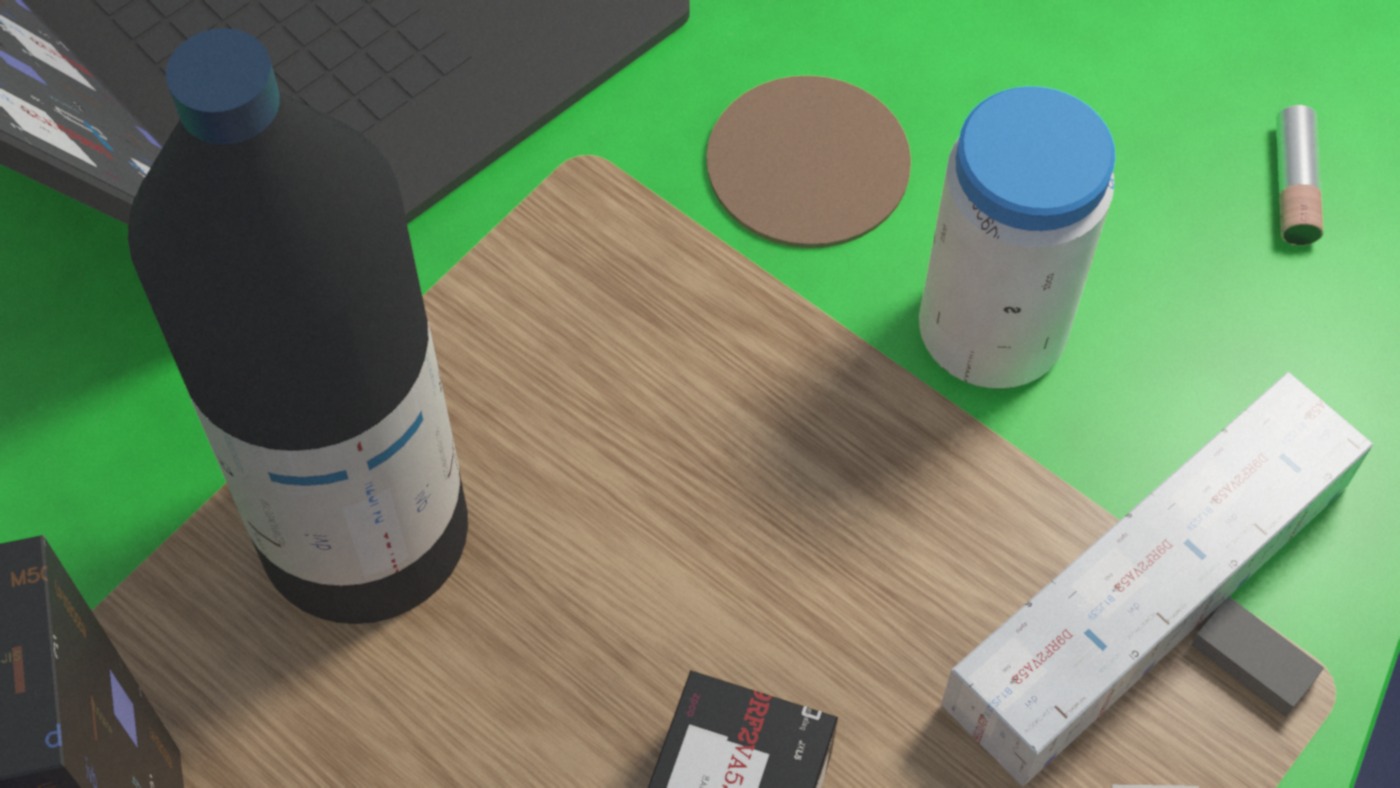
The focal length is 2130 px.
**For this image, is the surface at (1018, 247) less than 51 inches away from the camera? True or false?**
True.

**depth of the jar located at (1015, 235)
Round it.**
~32 inches.

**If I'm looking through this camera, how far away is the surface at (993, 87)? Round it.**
~39 inches.

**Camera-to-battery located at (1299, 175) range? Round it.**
~38 inches.

